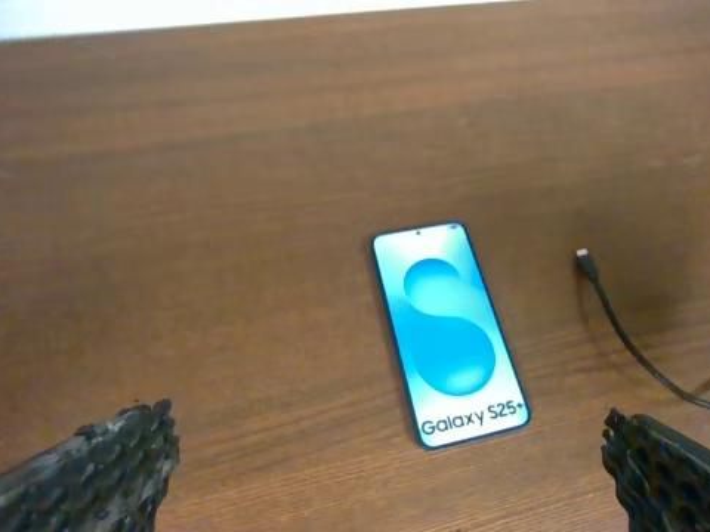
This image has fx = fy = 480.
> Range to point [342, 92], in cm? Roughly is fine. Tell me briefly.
Point [342, 92] has a depth from the camera of 45 centimeters.
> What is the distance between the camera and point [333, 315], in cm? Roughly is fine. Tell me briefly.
The z-distance from the camera to point [333, 315] is 34 centimeters.
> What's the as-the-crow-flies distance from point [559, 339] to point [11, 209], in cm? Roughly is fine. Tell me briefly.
The Euclidean distance from point [559, 339] to point [11, 209] measures 42 centimeters.
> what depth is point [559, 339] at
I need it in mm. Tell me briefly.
Point [559, 339] sits 335 millimeters from the camera.
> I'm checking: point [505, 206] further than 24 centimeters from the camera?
Yes
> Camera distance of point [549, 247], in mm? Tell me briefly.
The z-distance from the camera to point [549, 247] is 372 millimeters.
